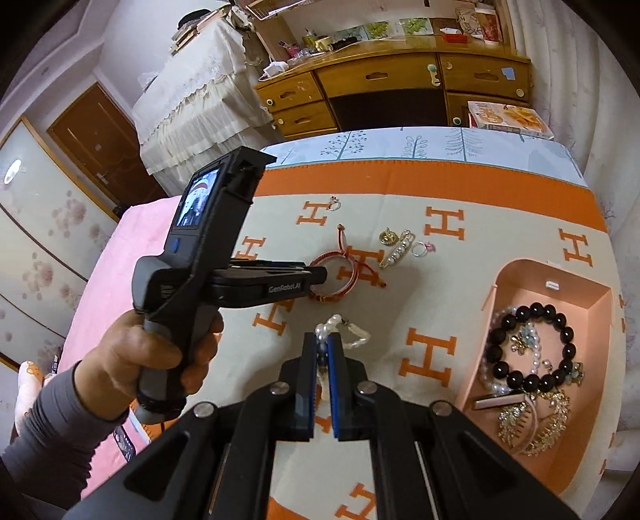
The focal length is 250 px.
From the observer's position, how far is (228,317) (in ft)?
0.986

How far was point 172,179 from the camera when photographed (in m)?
1.720

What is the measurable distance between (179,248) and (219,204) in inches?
1.63

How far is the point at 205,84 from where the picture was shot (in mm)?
918

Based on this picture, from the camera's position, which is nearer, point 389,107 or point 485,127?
point 485,127

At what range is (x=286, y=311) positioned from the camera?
0.271m

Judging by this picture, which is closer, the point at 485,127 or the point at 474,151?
the point at 474,151

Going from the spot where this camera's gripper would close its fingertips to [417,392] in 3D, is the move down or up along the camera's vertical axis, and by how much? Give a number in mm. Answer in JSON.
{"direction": "down", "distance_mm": 62}

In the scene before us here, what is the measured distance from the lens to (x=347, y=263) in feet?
0.888

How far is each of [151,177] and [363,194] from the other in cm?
336.8

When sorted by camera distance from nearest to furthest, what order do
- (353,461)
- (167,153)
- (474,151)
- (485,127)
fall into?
(353,461) < (474,151) < (485,127) < (167,153)

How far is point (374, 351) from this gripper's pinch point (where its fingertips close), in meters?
0.101

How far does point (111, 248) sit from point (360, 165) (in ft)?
5.549

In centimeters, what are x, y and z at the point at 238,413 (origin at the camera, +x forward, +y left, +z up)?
(7.0, 2.8, -4.7)

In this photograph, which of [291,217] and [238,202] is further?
[291,217]

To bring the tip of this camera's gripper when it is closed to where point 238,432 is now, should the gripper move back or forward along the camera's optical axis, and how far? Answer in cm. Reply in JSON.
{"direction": "back", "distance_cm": 7.2}

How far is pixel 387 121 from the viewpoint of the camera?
929mm

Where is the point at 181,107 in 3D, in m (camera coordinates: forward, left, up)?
(1.085, 0.881, 1.066)

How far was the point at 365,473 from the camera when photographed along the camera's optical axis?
6.17 inches

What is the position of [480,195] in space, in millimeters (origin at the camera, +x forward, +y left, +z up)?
(244, -197, 100)

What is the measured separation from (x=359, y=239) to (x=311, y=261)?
0.063m

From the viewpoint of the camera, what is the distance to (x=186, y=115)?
109.6 centimetres

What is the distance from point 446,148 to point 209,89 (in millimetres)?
1292

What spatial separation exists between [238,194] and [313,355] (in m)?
0.107

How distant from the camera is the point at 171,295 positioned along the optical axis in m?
0.120

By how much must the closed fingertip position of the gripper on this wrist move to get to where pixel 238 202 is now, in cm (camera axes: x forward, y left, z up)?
(1.5, 5.4, 8.3)

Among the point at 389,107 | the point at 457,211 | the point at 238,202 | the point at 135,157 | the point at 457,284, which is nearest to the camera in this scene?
the point at 238,202
